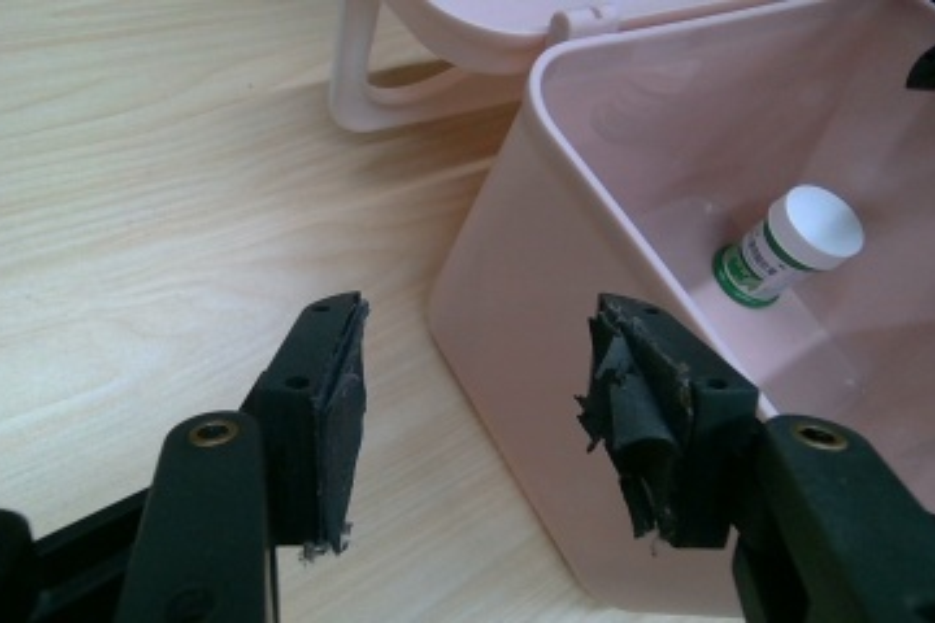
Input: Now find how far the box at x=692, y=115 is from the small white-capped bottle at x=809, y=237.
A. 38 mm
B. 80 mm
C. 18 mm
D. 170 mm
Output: B.
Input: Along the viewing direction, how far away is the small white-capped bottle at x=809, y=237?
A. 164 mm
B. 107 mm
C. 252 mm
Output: C.
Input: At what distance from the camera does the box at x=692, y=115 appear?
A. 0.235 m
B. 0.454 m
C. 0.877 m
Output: A.
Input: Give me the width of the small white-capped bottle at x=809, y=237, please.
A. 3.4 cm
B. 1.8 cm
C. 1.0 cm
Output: A.
